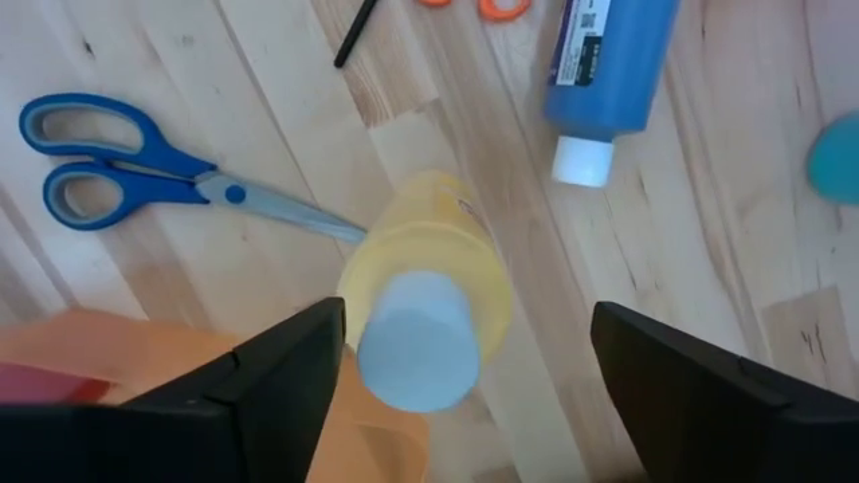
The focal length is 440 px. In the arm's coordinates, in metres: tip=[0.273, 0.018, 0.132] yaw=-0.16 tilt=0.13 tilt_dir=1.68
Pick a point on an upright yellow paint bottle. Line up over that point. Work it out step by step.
Upright yellow paint bottle: at (423, 302)
Spot straight below the gripper: (473, 319)
Offset right in the image ≈ -0.012 m
Offset up in the image ≈ 0.008 m
Image right, in the arm's axes = (cos(yaw), sin(yaw)) = (cos(-0.16), sin(-0.16)) = (0.987, -0.159)
Image up, in the arm's axes = (-sin(yaw), cos(yaw)) = (0.159, 0.987)
Move = offset right × image right + offset up × image up = -0.012 × (0.987, -0.159) + 0.008 × (0.159, 0.987) = (-0.011, 0.010) m
Goal = tip + move = (0.273, 0.018) + (-0.011, 0.010) = (0.262, 0.028) m
Distance to move = √((-0.011)² + 0.010²) = 0.015 m
Lined up to begin with (within 0.02 m)? 0.015 < 0.02, so yes
